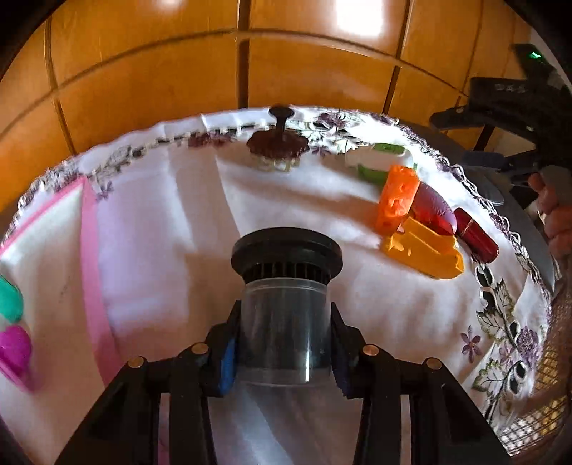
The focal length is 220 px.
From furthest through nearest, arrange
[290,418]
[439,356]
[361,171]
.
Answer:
[361,171]
[439,356]
[290,418]

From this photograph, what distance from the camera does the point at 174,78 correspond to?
0.272 m

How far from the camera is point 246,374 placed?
81 millimetres

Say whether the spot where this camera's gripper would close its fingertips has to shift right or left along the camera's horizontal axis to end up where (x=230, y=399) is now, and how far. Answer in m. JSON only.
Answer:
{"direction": "left", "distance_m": 0.027}

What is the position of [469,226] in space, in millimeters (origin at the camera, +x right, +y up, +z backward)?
(199, 25, -172)

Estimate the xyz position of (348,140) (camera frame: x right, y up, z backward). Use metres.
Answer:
(0.094, 0.161, -0.285)

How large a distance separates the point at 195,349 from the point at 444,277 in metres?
0.182

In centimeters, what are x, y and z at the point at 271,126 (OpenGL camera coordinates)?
(-1.8, 18.3, -28.9)

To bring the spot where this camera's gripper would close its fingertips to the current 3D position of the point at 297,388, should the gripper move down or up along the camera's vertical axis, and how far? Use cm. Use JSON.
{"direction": "down", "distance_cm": 3.8}

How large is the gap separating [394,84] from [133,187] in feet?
2.077

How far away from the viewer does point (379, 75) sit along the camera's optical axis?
1.255 ft

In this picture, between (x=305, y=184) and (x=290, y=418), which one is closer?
(x=290, y=418)

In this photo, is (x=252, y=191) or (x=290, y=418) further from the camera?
(x=252, y=191)

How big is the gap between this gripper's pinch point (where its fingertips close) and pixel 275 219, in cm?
7.4

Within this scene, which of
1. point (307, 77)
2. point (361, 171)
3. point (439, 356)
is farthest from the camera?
point (307, 77)

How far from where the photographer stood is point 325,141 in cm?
27.4

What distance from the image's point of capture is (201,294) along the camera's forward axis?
0.422 feet

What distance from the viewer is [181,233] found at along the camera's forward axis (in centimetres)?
15.6

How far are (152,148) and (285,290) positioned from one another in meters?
0.278

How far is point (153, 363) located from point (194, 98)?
0.439 m

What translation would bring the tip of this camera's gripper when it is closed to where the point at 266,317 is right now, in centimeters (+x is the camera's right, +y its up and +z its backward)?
(-0.7, 0.8, 4.4)

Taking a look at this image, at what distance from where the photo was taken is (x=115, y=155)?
229 mm

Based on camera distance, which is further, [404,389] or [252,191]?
[252,191]

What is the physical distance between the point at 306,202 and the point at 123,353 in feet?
0.604

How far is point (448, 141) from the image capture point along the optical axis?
16.77 inches

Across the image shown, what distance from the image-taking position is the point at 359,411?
91 millimetres

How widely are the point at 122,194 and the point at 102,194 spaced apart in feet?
0.117
